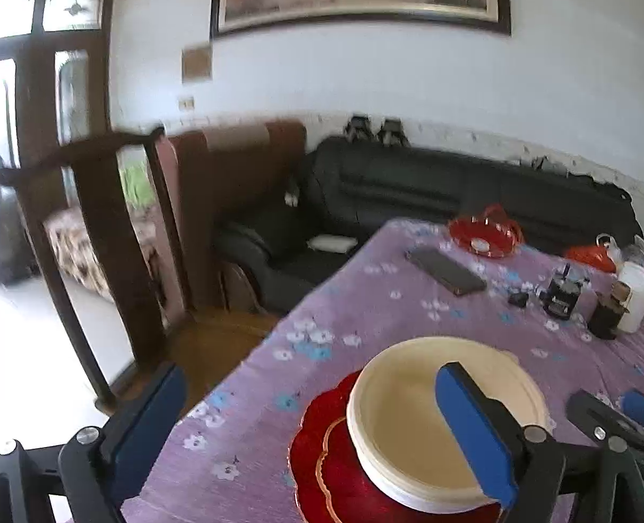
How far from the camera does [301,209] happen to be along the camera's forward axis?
158.7 centimetres

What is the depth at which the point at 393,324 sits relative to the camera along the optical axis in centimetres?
41.2

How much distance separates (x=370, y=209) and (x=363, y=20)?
3.635 ft

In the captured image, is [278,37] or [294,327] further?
[278,37]

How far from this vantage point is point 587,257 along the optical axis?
944mm

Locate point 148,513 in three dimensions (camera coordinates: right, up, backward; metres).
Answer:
(-0.130, -0.190, -0.167)

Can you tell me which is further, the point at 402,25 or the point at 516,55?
the point at 402,25

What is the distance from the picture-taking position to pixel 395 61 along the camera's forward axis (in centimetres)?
152.8

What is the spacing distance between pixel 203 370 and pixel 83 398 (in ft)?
2.975

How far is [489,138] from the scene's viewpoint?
149.5cm

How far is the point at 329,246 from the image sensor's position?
1.507 metres

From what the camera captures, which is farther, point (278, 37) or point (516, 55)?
point (278, 37)

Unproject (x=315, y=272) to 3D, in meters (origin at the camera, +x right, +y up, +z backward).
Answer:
(-0.025, -0.044, -1.284)

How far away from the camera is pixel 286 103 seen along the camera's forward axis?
6.170 feet

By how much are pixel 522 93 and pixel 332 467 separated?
1841 millimetres

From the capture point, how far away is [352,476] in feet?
0.697

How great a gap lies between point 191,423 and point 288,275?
1008mm
